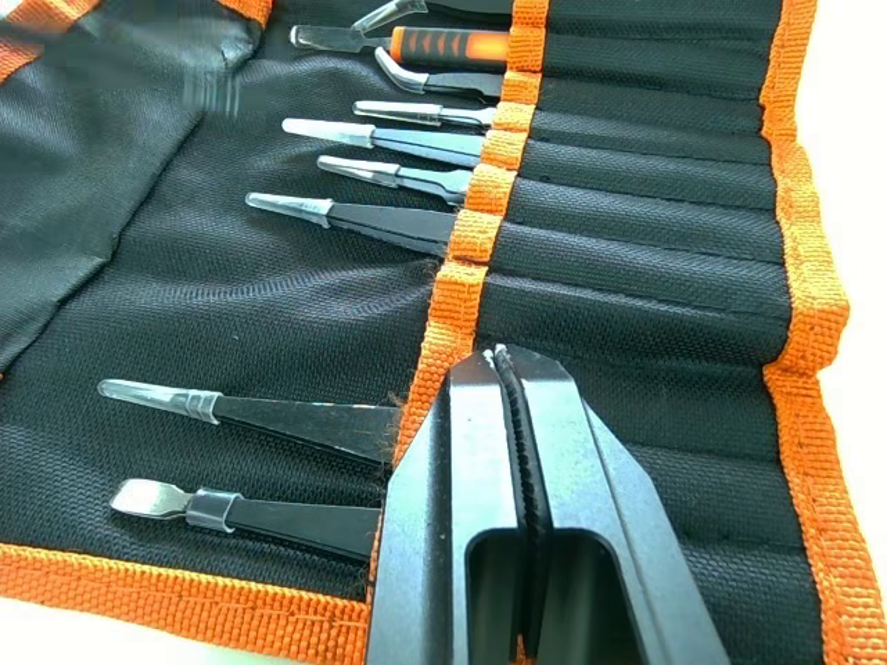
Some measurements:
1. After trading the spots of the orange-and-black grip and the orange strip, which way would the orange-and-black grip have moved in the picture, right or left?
Right.
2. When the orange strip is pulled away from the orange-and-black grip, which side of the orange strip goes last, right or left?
Left.
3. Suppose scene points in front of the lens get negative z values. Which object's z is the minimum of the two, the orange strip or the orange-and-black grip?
The orange-and-black grip.
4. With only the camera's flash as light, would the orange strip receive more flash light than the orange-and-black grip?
Yes.
